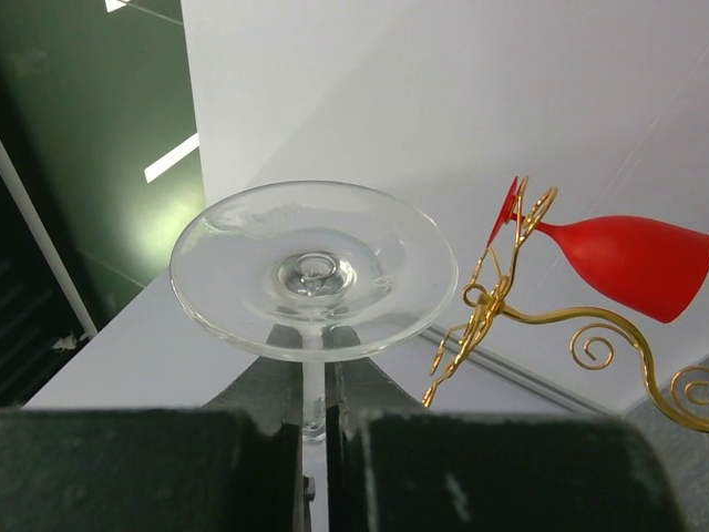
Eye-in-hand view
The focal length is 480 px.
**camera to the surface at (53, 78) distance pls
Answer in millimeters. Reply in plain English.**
The surface at (53, 78) has a depth from the camera of 1396 mm.

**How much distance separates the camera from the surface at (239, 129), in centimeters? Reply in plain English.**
The z-distance from the camera to the surface at (239, 129) is 87.9 cm.

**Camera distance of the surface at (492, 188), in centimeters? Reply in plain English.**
The distance from the camera to the surface at (492, 188) is 72.1 cm.

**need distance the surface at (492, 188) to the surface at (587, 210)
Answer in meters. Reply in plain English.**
The surface at (492, 188) and the surface at (587, 210) sit about 0.130 m from each other.

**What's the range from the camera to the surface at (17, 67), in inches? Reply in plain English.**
The camera sees the surface at (17, 67) at a depth of 56.8 in.

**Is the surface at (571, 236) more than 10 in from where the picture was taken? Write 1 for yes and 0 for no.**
1

